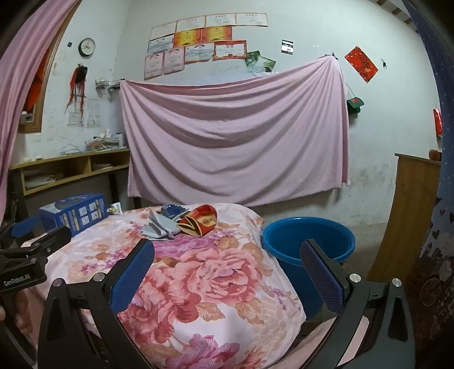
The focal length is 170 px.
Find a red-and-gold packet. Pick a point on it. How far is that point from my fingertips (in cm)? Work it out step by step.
Where the fingertips would meet: pixel (226, 237), depth ≈ 12.9 cm
Red-and-gold packet: pixel (203, 223), depth ≈ 38.0 cm
Forward = object depth − fingertip depth = 38.0 − 12.9 = 25.1 cm
Right of the fingertips ≈ -4.8 cm
Down from the fingertips ≈ 3.9 cm
Straight-line distance = √(forward² + right² + down²) = √(25.1² + (-4.8)² + 3.9²) = 25.9 cm
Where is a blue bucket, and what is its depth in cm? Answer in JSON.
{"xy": [289, 239], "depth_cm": 53.5}
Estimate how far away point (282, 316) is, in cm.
17.4
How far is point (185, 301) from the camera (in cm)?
16.7
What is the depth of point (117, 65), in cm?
120.2
